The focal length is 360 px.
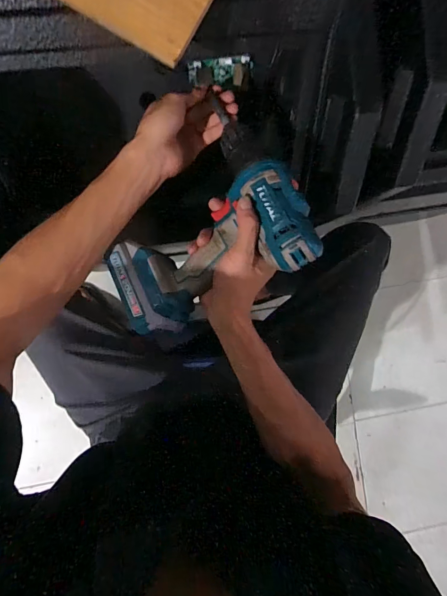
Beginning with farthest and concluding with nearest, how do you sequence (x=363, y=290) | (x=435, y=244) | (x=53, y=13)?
(x=435, y=244), (x=363, y=290), (x=53, y=13)

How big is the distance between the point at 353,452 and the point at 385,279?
1.795ft

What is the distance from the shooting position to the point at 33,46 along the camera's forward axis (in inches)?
12.88

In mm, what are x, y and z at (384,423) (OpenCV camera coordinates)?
(508, 396, 1130)

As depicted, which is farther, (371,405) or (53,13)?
(371,405)

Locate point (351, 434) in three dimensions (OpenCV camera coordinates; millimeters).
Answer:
(400, 427, 1117)

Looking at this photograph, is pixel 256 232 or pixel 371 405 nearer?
pixel 256 232

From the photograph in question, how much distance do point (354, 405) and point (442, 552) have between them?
0.654m

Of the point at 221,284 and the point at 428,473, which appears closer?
the point at 221,284

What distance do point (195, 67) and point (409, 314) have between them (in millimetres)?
972

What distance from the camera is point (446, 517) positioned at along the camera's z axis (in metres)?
1.170

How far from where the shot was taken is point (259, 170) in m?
0.364

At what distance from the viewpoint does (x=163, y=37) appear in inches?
11.80

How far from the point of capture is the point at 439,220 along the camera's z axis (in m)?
1.073

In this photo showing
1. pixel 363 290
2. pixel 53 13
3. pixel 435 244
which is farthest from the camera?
pixel 435 244

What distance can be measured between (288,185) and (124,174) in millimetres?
169

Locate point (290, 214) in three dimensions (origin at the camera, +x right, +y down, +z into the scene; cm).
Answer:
(6.4, -8.1, 34.3)

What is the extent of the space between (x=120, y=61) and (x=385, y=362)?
1.043 meters

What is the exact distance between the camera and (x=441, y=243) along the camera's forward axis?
1096 millimetres

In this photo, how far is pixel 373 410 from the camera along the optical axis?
1.120 metres

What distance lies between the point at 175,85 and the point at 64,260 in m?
0.301

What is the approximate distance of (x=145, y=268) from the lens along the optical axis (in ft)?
1.283

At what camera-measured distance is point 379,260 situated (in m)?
0.589
